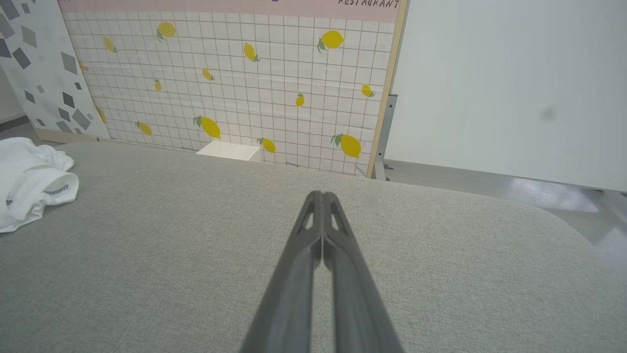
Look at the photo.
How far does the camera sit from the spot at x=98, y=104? Its depth is about 102.8 cm.
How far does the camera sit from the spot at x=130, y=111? Its depth is about 101.7 cm.
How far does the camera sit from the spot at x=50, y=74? Its depth is about 99.1 cm.
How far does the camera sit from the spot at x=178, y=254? Its depth is about 26.8 cm.
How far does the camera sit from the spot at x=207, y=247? Its depth is about 27.7 cm.
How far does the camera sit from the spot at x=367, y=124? Its depth is about 83.6 cm.
